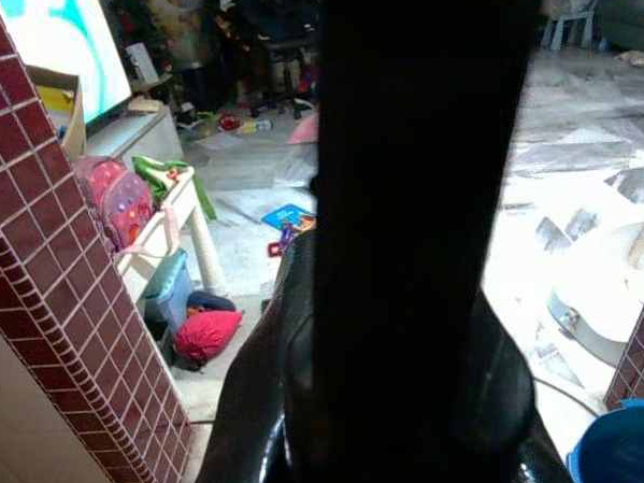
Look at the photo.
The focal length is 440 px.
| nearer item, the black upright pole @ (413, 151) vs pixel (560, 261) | the black upright pole @ (413, 151) |
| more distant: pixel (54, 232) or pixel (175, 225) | pixel (175, 225) |
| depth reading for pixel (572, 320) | 1.03 m |
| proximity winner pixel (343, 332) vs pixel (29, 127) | pixel (343, 332) |
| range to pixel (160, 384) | 0.80 m |
